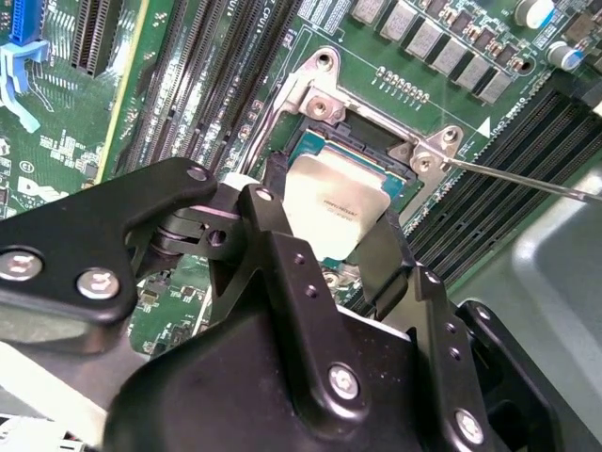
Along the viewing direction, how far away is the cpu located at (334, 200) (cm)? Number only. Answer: 14.8
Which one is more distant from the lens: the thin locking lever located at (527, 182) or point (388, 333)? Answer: thin locking lever located at (527, 182)
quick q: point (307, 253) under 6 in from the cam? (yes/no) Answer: yes
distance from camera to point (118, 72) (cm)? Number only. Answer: 12.3
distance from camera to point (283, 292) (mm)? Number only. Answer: 76
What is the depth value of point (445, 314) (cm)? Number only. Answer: 10.3
